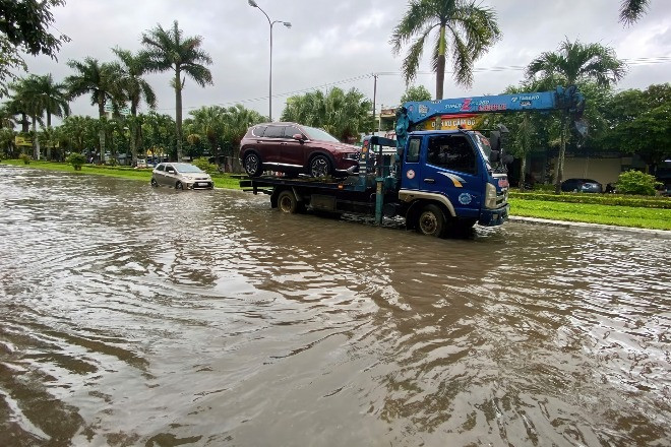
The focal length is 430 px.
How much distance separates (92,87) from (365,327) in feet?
169

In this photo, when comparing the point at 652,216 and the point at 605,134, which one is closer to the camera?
the point at 652,216

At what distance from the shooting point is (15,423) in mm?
2650

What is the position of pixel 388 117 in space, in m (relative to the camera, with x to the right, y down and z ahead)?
(6.37, -12.69, 50.94)

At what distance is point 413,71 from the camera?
68.2 feet

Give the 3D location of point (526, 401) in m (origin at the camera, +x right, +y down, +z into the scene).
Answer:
(1.35, 1.27, 3.03)

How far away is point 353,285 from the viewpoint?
5691 mm

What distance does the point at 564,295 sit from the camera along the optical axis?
18.2 feet

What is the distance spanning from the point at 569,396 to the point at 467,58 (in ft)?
65.6

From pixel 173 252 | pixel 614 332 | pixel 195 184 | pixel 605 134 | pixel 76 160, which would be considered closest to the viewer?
pixel 614 332

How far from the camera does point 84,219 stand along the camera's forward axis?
10.8m

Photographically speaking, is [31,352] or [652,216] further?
[652,216]

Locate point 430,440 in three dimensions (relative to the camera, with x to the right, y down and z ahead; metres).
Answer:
(0.58, 1.31, 2.58)

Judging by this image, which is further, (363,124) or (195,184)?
(363,124)

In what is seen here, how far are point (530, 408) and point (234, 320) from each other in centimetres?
280

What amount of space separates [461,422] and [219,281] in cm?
382

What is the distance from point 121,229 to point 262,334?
23.3ft

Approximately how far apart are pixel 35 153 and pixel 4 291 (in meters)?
73.0

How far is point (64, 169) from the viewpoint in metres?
41.8

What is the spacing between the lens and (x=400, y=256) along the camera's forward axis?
7.62 meters

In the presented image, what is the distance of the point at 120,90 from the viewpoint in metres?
41.6

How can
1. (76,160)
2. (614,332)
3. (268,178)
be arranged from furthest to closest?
(76,160) → (268,178) → (614,332)

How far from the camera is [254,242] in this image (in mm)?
8562
